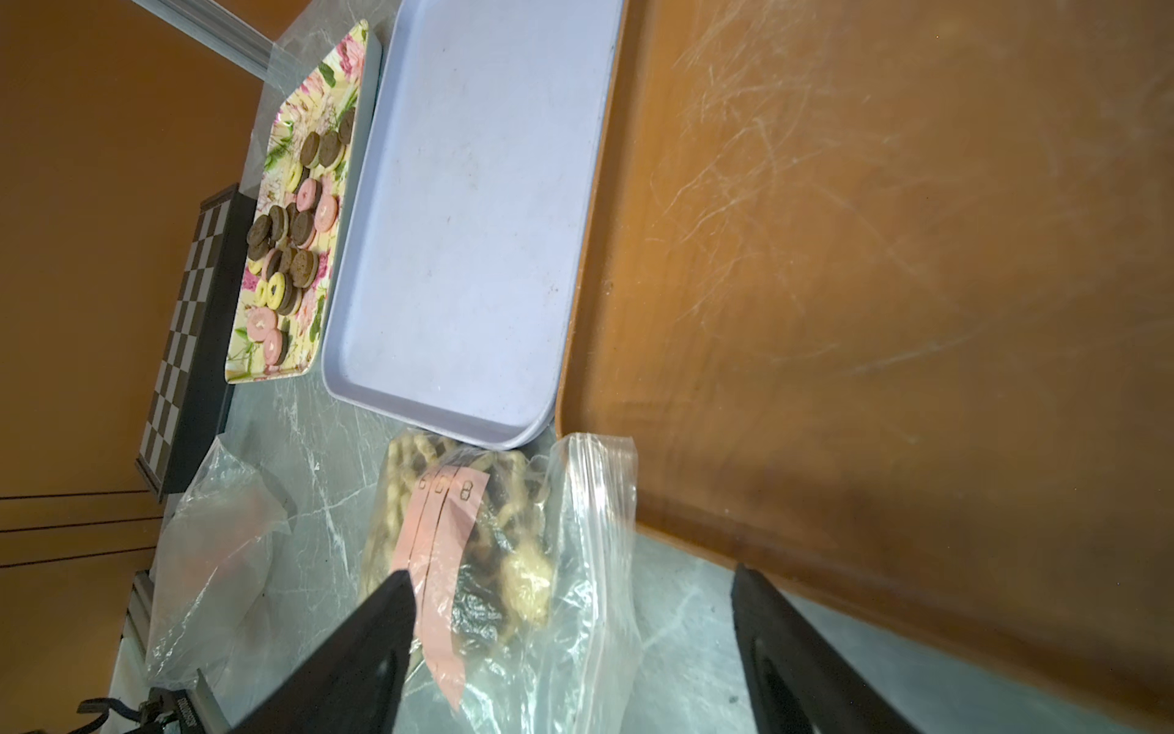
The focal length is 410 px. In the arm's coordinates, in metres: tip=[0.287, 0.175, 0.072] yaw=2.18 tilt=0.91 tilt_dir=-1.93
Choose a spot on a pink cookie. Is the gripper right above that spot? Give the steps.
Pink cookie: at (328, 207)
Spot straight below the gripper: (679, 552)
Gap right in the image ≈ -0.303 m
Gap up in the image ≈ 0.231 m
Image right, in the arm's axes = (cos(yaw), sin(yaw)) = (cos(2.18), sin(2.18)) = (-0.572, 0.820)
Image up, in the arm's axes = (-sin(yaw), cos(yaw)) = (-0.820, -0.572)
Move = gap right × image right + gap up × image up = -0.303 × (-0.572, 0.820) + 0.231 × (-0.820, -0.572) = (-0.016, -0.381) m
New position = tip + move = (0.287, 0.175) + (-0.016, -0.381) = (0.271, -0.206) m
Length of the move = √((-0.016)² + (-0.381)²) = 0.381 m
Lined up (within 0.02 m)? 0.381 ≥ 0.02, so no
